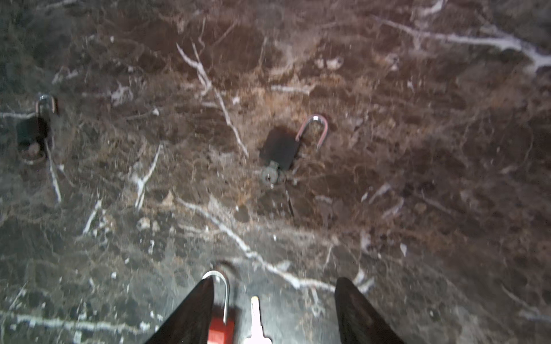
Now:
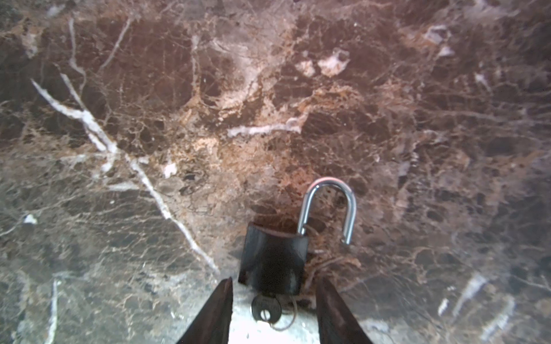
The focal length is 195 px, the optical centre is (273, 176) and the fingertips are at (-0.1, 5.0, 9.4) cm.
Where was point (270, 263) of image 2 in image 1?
[278, 147]
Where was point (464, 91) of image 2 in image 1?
[400, 89]
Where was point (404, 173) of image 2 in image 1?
[358, 124]
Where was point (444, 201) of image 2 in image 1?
[377, 142]
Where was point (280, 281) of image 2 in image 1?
[282, 156]
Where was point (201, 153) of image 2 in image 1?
[254, 94]
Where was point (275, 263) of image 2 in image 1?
[280, 148]
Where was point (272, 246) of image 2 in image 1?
[281, 138]
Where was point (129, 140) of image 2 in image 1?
[218, 81]
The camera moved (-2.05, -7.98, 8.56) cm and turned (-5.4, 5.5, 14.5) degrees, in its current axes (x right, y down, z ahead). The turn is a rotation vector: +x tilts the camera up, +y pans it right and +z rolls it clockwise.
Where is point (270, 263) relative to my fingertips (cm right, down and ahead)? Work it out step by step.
Match in image 1: (278, 147)
Lens distortion: small
Without the rotation = (278, 147) rotated by (5.4, -5.5, -14.5) degrees = (249, 130)
Shift in y = 130 - 263 = -133 px
Pixels from centre = 130 - 176 = -46 px
Depth = (focal length * move down - pixels from centre * move ahead) / shift = (195 * (-7.98) - (-46) * 8.56) / (-133) = (-1556.1 - (-393.76)) / (-133) = -1162.34 / (-133) = 8.7 cm
Right of the camera ~ -0.1 cm
Down from the camera ~ 3.7 cm
From the fingertips = (right, down, depth) - fingertips = (-0.1, 3.7, 8.7) - (-0.1, 5.0, 9.4) = (0.0, -1.3, -0.7) cm
Between the fingers? maybe
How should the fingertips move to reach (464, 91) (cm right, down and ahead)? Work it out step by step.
Match in image 1: (400, 89)
Lens distortion: small
Without the rotation = (400, 89) rotated by (5.4, -5.5, -14.5) degrees = (353, 44)
Shift in x = 353 - 464 = -111 px
Pixels from centre = 353 - 273 = 80 px
Depth = (focal length * move right - pixels from centre * move ahead) / shift = (195 * (-2.05) - 80 * 8.56) / (-111) = (-399.75 - 684.8) / (-111) = -1084.55 / (-111) = 9.8 cm
Right of the camera ~ 9.7 cm
Down from the camera ~ -4.0 cm
From the fingertips = (right, down, depth) - fingertips = (9.7, -4.0, 9.8) - (-0.1, 5.0, 9.4) = (9.8, -9.0, 0.4) cm
Between the fingers? no
